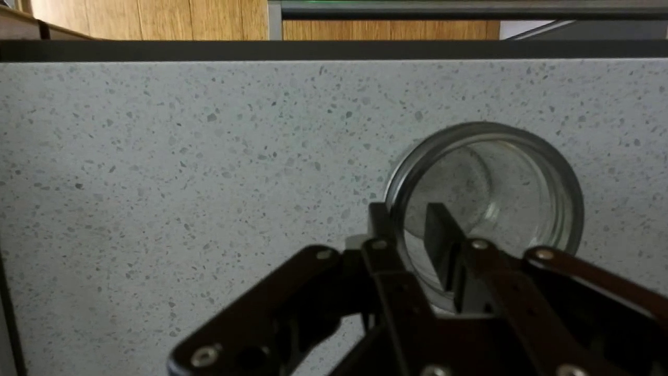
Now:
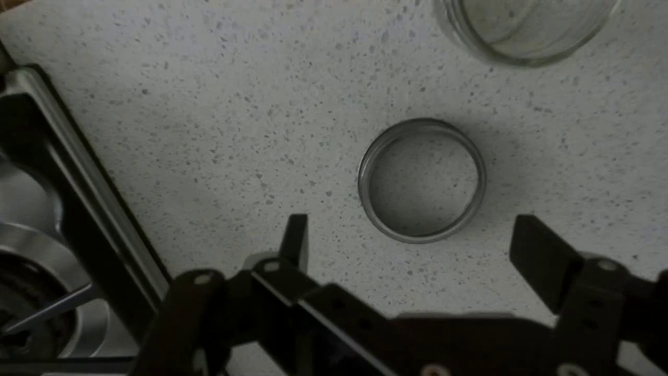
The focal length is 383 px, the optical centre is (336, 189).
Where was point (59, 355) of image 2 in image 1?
out of view
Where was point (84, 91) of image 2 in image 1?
[11, 165]
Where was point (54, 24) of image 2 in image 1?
[5, 92]
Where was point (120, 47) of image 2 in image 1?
[69, 136]
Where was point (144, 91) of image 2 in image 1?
[78, 185]
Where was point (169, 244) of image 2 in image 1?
[41, 346]
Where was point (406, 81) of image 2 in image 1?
hidden
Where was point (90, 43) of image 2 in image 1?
[38, 122]
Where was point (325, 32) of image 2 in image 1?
[288, 191]
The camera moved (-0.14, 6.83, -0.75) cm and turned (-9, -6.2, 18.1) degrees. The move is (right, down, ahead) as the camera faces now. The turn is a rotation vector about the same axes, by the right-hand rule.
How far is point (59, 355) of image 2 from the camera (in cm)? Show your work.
Same point in image 1: out of view, so can't triangulate
Depth by eye ≈ 33.7 cm
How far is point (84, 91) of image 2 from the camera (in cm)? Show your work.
Same point in image 1: (11, 165)
Lens distortion: small
Without the rotation = (11, 165) rotated by (9, 6.2, -18.1) degrees = (74, 198)
Parallax in y = 198 - 91 = 107 px
Pixels from centre = 198 - 189 = 9 px
Depth = (focal length × move down - pixels from centre × move ahead) / parallax = (383 × 6.83 - 9 × (-0.75)) / 107 = (2615.89 - (-6.75)) / 107 = 2622.64 / 107 = 24.5 cm
